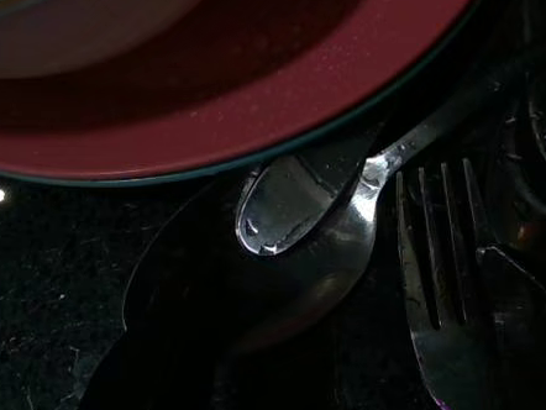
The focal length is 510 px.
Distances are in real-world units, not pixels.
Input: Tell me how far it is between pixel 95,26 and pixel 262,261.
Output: 6.3 centimetres
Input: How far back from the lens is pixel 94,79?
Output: 13.8 centimetres
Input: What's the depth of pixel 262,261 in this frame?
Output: 11.5 centimetres
